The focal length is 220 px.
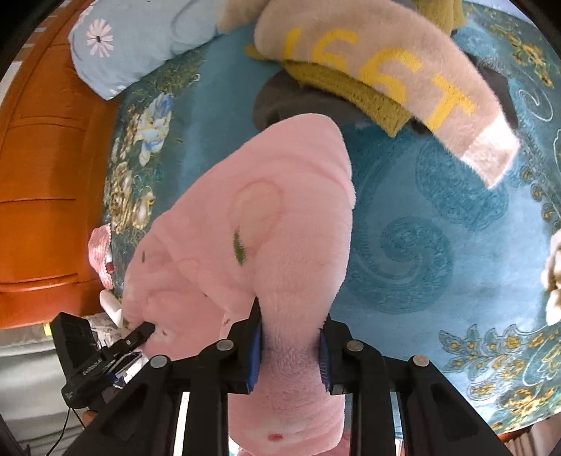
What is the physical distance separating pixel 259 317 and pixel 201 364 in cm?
3.8

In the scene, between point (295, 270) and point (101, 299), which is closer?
point (295, 270)

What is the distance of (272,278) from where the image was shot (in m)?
0.100

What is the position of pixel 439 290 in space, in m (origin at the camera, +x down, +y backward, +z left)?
(0.066, -0.188, -0.173)

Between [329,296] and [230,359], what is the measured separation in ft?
0.170

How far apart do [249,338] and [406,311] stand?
8.12 inches

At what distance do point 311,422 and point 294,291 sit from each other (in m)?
0.077

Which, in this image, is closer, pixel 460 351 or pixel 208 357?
pixel 208 357

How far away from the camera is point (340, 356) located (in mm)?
69

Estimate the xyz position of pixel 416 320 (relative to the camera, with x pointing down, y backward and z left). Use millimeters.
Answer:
(104, -199, -153)

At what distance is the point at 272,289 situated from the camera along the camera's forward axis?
98mm

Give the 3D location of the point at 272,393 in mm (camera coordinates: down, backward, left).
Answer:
(82, -88, 5)

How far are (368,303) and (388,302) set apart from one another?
2.3 centimetres

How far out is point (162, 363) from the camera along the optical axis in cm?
6.0

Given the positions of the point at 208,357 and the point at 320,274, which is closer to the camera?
the point at 208,357

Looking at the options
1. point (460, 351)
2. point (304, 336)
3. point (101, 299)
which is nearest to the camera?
point (304, 336)

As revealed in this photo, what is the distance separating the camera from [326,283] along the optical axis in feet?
0.317

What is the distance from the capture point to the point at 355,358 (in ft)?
0.215

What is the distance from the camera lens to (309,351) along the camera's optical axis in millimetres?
89

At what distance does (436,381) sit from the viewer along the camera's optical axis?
46 mm

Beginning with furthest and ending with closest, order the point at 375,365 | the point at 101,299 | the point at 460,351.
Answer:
the point at 101,299 → the point at 460,351 → the point at 375,365

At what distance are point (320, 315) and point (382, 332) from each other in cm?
18.0

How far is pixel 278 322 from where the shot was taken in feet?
0.302
